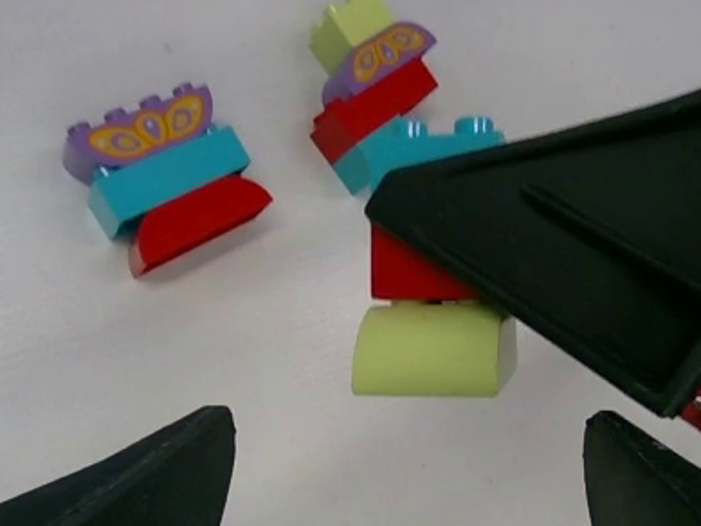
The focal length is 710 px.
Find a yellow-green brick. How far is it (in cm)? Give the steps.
Location: (350, 22)
Edge pixels: (330, 6), (360, 42)
Size in pixels = √((360 - 330)² + (42 - 6)²) = 47 px
Actual size ≈ 2.2 cm
Depth = focal length · actual size / size in pixels = 710 · 2.2 / 47 = 33.2 cm
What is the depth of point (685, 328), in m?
0.14
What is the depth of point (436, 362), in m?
0.15
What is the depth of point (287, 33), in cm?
35.7
